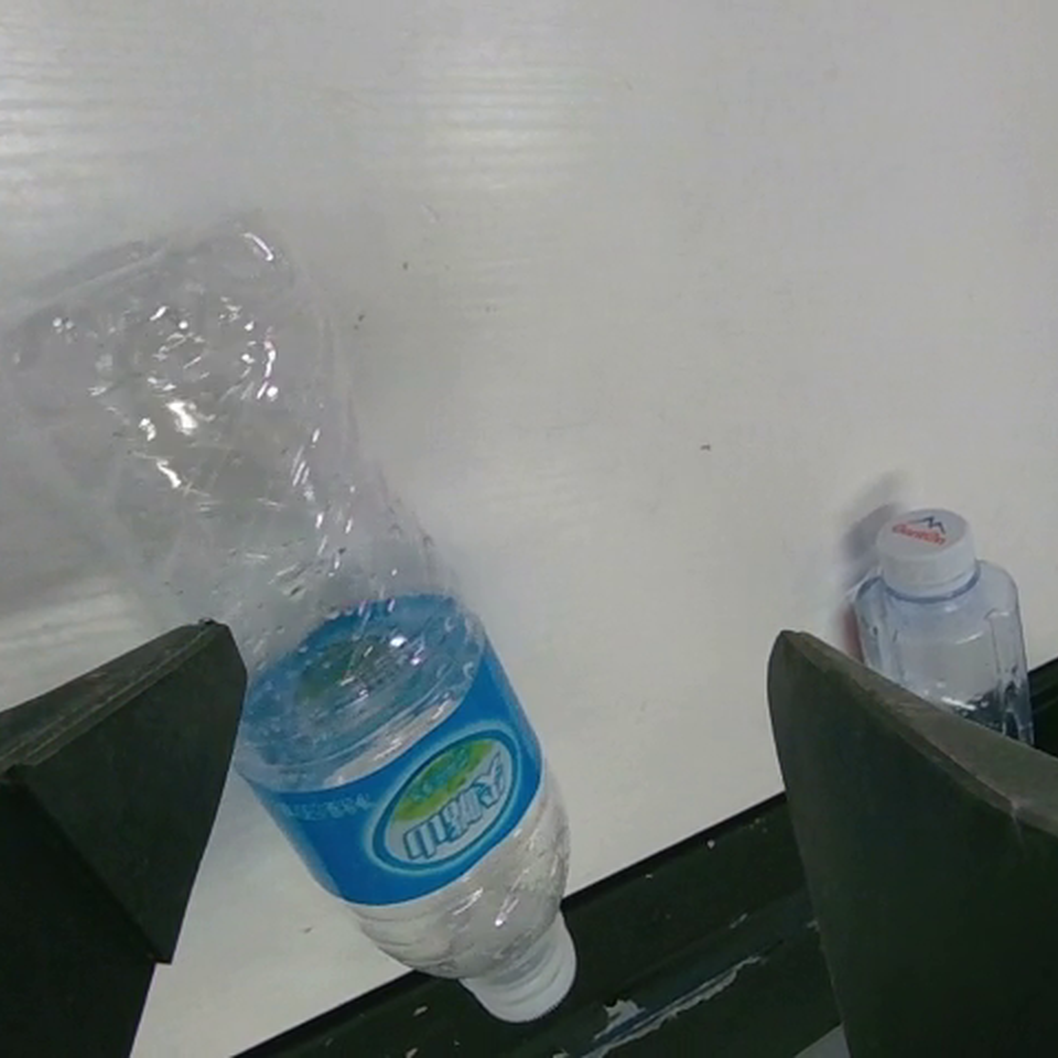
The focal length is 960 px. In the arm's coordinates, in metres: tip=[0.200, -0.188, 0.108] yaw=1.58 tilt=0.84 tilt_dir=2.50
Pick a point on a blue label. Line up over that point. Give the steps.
Blue label: at (391, 832)
Going straight down, the gripper lands at: (282, 523)
Error right in the picture: about 0.000 m
Error up in the picture: about -0.056 m
Picture right, in the arm's axes = (cos(yaw), sin(yaw)) = (cos(1.58), sin(1.58)) = (-0.009, 1.000)
Picture up, in the arm's axes = (-sin(yaw), cos(yaw)) = (-1.000, -0.009)
Move = error right * picture right + error up * picture up = 0.000 * (-0.009, 1.000) + (-0.056) * (-1.000, -0.009) = (0.056, 0.001) m
New position = tip + move = (0.200, -0.188) + (0.056, 0.001) = (0.256, -0.187) m
Length of the move = sqrt(0.056^2 + 0.001^2) = 0.056 m
Lined up before moving (within 0.02 m)? 0.056 >= 0.02, so no
